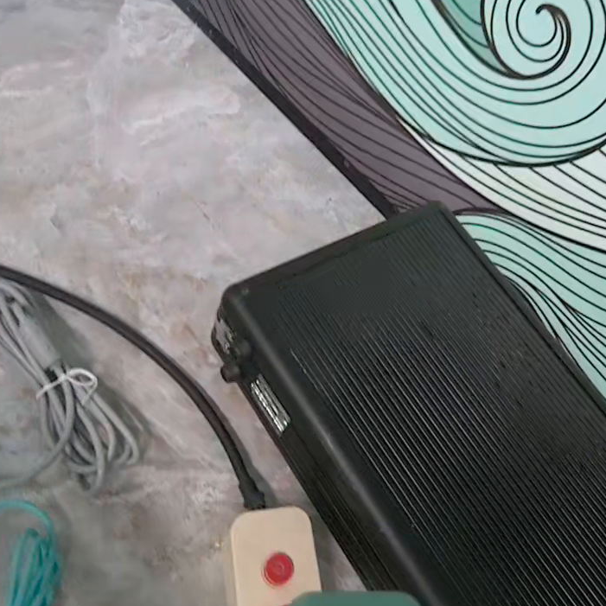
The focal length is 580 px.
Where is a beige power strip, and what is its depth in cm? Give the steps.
Pixel: (273, 573)
Edges: (227, 576), (317, 565)
Apparent size = √((317 - 227)² + (576 - 565)²) = 91 px
Real size ≈ 4.8 cm
Depth = focal length · real size / apparent size = 580 · 4.8 / 91 = 30.6 cm
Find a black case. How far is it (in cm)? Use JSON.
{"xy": [492, 500], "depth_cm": 34.4}
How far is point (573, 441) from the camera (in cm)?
38.9
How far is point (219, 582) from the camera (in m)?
0.33
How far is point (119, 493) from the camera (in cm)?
32.9
